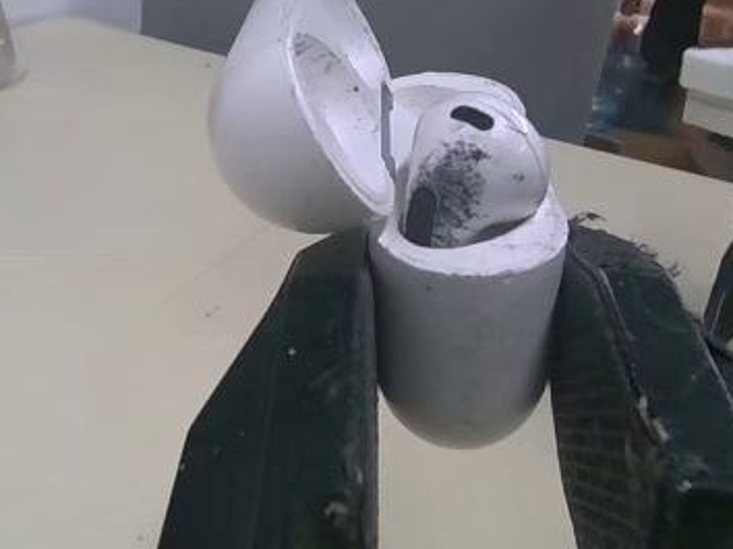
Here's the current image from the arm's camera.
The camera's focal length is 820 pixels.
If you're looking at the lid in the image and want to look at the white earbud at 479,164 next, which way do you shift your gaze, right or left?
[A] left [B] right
[B]
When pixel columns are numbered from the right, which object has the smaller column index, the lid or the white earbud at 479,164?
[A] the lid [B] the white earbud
[B]
